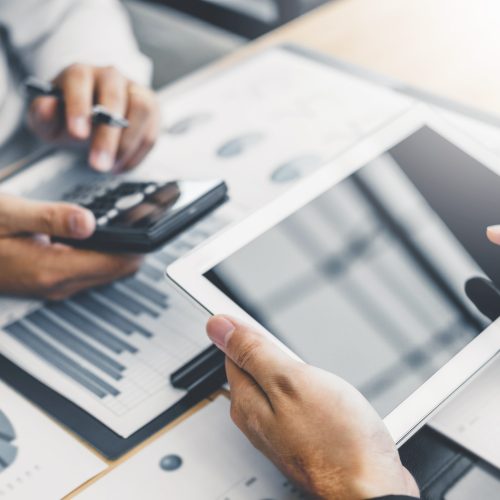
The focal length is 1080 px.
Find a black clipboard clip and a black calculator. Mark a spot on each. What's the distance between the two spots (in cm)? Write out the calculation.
Black clipboard clip: pixel (200, 370), depth ≈ 70.0 cm
Black calculator: pixel (142, 212), depth ≈ 75.5 cm
Difference in the image plane ≈ 11.3 cm
Depth difference = 75.5 - 70.0 = 5.5 cm
Straight-line distance = sqrt(difference in the image plane^2 + depth difference^2) = sqrt(11.3^2 + 5.5^2) = 12.6 cm
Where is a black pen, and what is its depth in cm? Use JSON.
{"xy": [56, 92], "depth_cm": 90.3}
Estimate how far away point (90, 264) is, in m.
0.76
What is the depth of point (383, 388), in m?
0.63
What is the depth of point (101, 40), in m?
1.02
